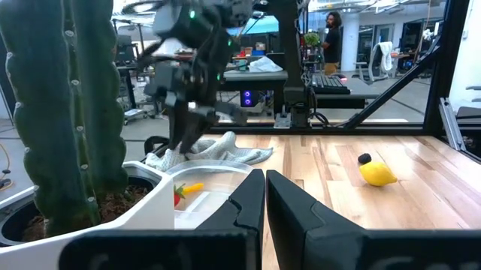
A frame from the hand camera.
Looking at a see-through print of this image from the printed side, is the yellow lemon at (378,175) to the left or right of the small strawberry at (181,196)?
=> right
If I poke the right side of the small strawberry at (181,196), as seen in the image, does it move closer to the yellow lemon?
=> no
